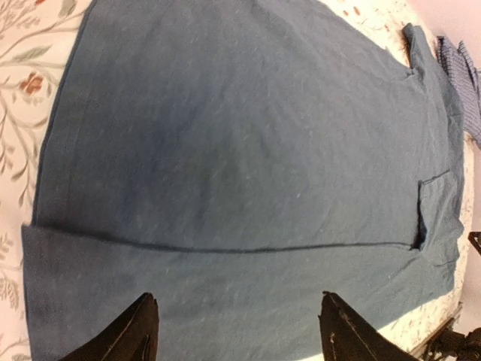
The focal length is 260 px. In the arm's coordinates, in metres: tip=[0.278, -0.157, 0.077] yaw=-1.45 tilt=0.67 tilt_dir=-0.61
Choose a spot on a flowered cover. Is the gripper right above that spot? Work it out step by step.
Flowered cover: pixel (37, 28)
Spot straight below the gripper: (185, 258)
Error right in the picture ≈ -0.112 m
Error up in the picture ≈ 0.154 m
Picture right, in the arm's axes = (cos(yaw), sin(yaw)) = (cos(-1.45), sin(-1.45)) = (0.121, -0.993)
Picture up, in the arm's axes = (-sin(yaw), cos(yaw)) = (0.993, 0.121)
Move = error right × picture right + error up × picture up = -0.112 × (0.121, -0.993) + 0.154 × (0.993, 0.121) = (0.139, 0.130) m
Goal = tip + move = (0.278, -0.157) + (0.139, 0.130) = (0.417, -0.027) m
Length of the move = √(0.139² + 0.130²) = 0.190 m
Lined up (within 0.02 m)? 0.190 ≥ 0.02, so no
